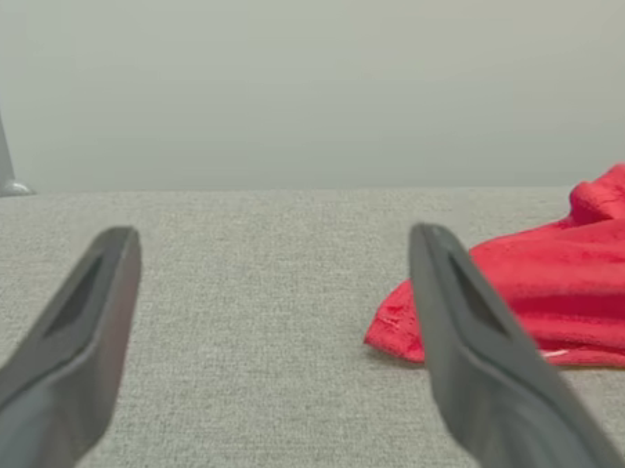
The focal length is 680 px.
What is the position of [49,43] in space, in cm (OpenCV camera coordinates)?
(-26.8, -19.5, 65.5)

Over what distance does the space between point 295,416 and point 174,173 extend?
49.2cm

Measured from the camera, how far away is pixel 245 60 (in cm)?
66.2

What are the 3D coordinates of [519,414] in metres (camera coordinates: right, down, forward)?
(0.022, 0.019, 0.075)

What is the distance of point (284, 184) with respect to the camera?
2.415 feet

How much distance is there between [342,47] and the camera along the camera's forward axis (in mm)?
655

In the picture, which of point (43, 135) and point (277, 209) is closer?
point (277, 209)

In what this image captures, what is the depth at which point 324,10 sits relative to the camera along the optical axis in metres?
0.635

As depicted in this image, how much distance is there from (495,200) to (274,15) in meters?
0.301

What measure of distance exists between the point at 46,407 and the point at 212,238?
13.34 inches

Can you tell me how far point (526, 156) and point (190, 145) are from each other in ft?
1.149

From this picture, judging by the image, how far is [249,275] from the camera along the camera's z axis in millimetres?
369

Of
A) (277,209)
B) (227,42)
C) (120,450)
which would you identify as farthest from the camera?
(227,42)

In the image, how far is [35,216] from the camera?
17.55 inches

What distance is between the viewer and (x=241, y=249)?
395 millimetres

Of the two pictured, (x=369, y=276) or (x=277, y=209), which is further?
(x=277, y=209)

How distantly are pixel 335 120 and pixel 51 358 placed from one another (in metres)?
0.637

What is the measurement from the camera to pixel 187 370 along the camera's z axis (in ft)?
1.001

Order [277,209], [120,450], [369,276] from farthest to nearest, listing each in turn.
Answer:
[277,209]
[369,276]
[120,450]

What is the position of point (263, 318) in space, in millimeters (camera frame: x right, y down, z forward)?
(-25, 41, 336)

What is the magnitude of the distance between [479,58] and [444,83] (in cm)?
3.9

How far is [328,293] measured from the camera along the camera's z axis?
0.356 meters

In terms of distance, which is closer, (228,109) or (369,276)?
(369,276)
